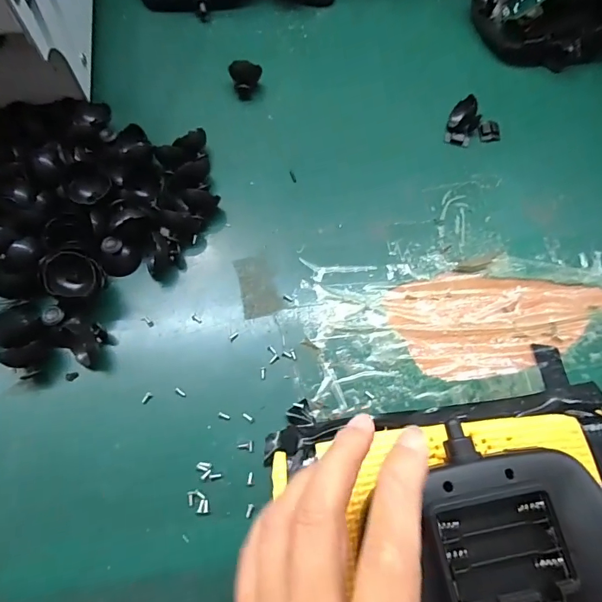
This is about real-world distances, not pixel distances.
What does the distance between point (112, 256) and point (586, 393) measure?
0.31m

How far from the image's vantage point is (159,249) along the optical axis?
267mm

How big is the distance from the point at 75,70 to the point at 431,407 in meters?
0.34

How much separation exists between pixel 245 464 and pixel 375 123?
27.4 cm

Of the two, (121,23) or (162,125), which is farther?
(121,23)

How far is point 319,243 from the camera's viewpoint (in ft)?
0.97

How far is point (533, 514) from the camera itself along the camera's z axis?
0.609 ft

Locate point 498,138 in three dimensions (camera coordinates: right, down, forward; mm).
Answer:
(158, -130, 336)

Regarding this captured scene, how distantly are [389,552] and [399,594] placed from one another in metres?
0.01

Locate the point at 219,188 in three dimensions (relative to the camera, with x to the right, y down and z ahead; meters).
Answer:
(-0.061, -0.084, 0.315)

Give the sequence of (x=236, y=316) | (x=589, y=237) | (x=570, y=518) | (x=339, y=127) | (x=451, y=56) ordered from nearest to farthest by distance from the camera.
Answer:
(x=570, y=518)
(x=236, y=316)
(x=589, y=237)
(x=339, y=127)
(x=451, y=56)

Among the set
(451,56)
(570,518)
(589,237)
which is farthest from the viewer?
(451,56)

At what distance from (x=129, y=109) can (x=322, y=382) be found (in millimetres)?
259

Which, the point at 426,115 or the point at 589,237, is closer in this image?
the point at 589,237

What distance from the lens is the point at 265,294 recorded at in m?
0.28

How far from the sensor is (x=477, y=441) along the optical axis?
9.04 inches

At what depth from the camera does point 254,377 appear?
0.26m

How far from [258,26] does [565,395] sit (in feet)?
1.29

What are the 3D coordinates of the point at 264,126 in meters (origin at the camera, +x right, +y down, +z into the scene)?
(-0.029, -0.142, 0.341)

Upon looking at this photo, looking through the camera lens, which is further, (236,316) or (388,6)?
(388,6)

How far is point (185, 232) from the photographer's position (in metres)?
0.29

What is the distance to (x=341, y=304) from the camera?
0.909ft

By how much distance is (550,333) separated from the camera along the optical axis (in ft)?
0.90
